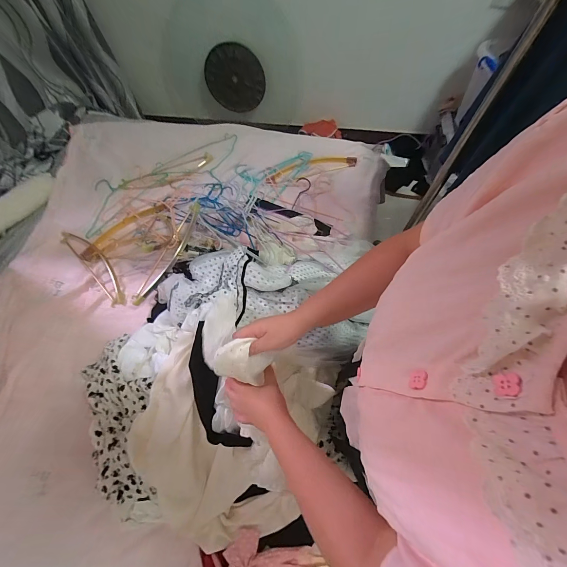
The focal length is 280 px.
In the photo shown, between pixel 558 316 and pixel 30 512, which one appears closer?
pixel 558 316

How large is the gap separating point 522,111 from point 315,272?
546 mm

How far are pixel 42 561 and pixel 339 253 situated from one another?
1.052 metres

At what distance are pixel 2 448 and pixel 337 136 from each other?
184.6cm

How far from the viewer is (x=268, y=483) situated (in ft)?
2.015

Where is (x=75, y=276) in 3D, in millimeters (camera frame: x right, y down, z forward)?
(-709, -24, 965)

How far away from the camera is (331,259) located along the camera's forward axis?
33.20 inches

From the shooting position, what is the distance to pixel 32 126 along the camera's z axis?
1136 mm

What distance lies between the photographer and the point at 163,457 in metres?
0.640

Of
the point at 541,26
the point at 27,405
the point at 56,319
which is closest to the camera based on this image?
the point at 541,26

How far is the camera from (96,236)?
1015mm

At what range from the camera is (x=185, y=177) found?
1.083 metres

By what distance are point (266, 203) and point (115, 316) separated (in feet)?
2.110

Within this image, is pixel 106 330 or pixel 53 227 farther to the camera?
pixel 53 227

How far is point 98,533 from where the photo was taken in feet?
2.284

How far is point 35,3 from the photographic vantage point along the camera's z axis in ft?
3.323

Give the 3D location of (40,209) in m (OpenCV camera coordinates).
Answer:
(-0.896, -0.273, 1.041)

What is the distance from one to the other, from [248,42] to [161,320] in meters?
1.451

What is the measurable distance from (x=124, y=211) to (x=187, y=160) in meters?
0.311

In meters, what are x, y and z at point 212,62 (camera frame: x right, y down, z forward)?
(-0.337, -1.044, 1.334)

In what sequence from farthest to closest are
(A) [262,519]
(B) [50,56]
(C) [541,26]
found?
1. (B) [50,56]
2. (A) [262,519]
3. (C) [541,26]

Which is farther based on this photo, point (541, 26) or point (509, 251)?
point (541, 26)

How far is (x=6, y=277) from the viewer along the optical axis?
0.953 metres
